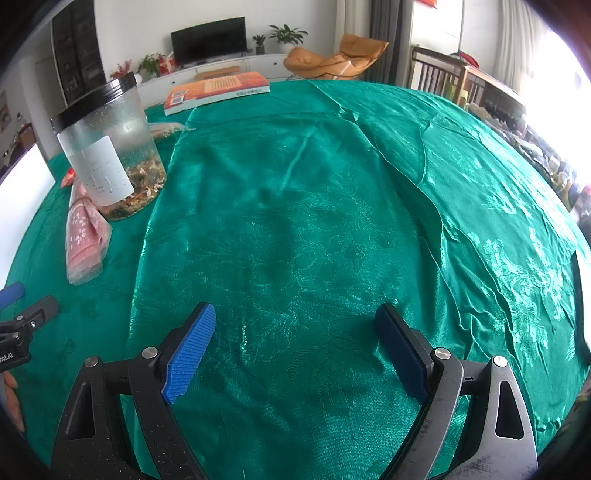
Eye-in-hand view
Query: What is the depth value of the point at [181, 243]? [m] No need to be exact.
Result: 0.14 m.
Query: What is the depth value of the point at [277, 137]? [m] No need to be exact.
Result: 0.22 m.
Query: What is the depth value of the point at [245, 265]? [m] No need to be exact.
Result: 0.13 m.
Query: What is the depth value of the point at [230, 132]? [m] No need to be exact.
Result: 0.24 m.
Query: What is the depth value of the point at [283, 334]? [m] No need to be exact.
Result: 0.10 m.
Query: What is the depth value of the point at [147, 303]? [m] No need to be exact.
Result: 0.11 m.
